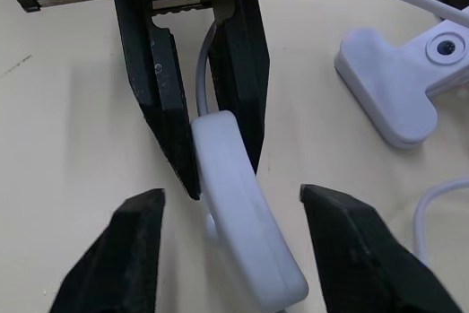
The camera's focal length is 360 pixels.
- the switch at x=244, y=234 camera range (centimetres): 8.6
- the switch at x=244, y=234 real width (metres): 0.018
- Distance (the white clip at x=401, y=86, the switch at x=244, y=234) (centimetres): 16.0
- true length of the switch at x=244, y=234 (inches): 2.2
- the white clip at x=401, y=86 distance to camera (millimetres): 194
